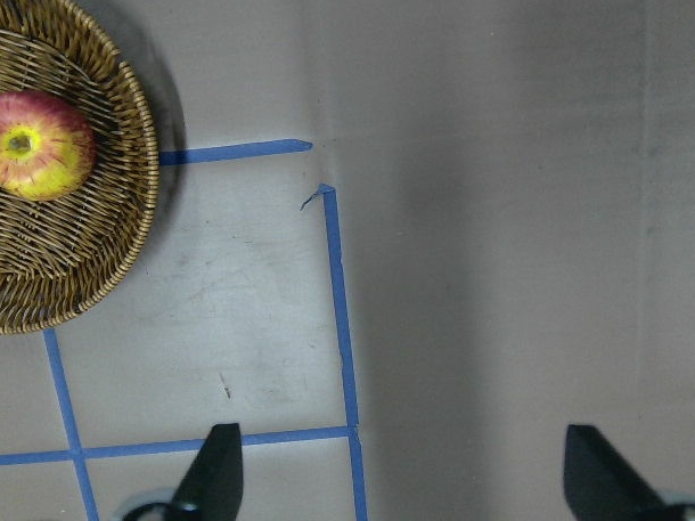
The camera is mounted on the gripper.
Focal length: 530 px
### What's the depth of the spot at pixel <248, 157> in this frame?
15.9 in.

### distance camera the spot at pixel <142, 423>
18.1 in.

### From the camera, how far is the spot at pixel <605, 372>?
17.4 in.

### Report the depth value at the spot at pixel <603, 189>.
15.9 in.

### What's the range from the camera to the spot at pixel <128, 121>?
15.2 in.

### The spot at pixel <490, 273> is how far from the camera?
16.6 in.

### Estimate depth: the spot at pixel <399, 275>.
16.7 in.

